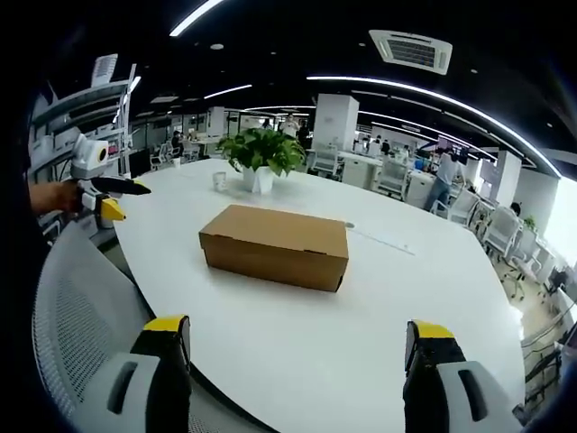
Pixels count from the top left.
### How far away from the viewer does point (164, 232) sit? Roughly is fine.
489 mm

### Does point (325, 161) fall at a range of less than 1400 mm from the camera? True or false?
false

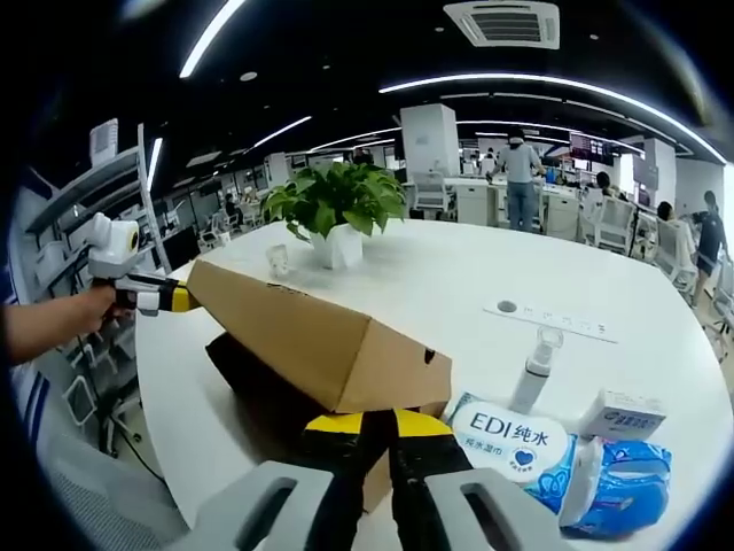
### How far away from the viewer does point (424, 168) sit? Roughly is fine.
4675 mm

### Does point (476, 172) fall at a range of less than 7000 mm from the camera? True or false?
true

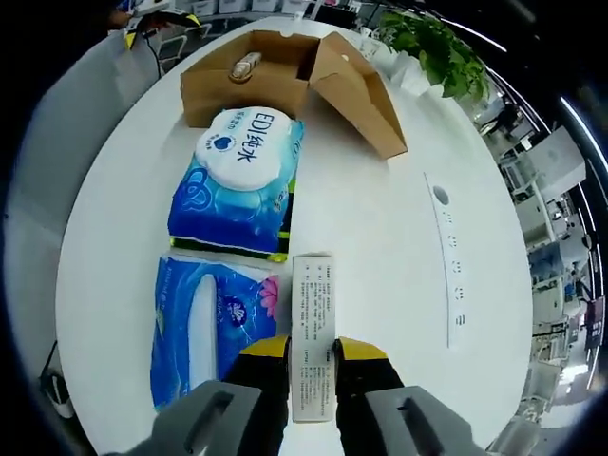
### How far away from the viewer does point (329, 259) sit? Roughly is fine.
138 mm

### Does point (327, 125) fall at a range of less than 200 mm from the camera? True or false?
false

